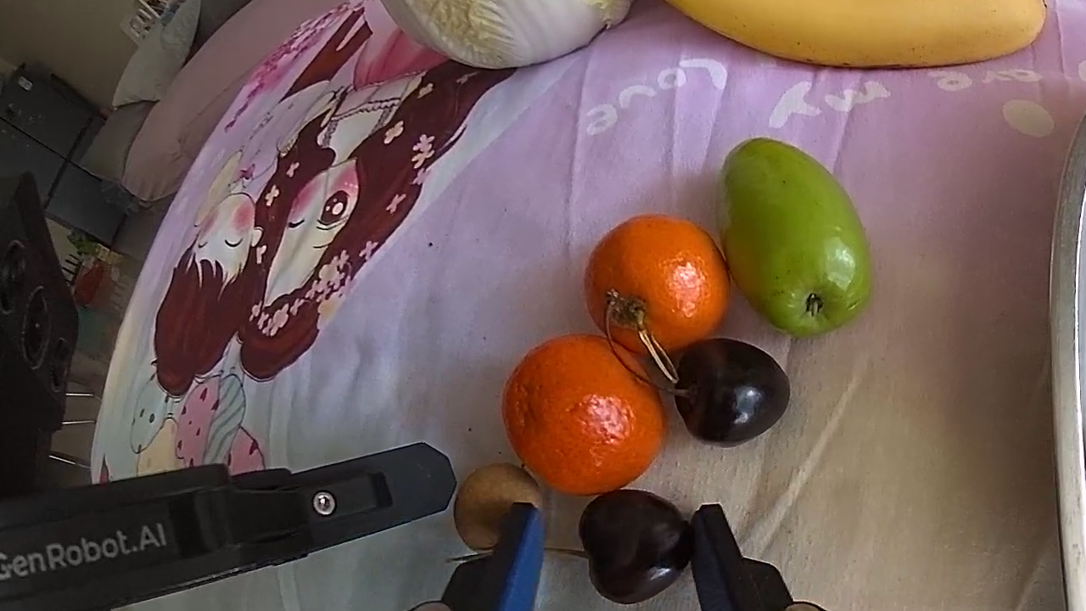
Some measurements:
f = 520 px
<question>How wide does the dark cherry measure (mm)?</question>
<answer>26 mm</answer>
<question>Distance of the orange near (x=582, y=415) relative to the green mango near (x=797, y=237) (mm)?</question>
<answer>64 mm</answer>
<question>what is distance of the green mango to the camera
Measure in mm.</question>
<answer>111 mm</answer>
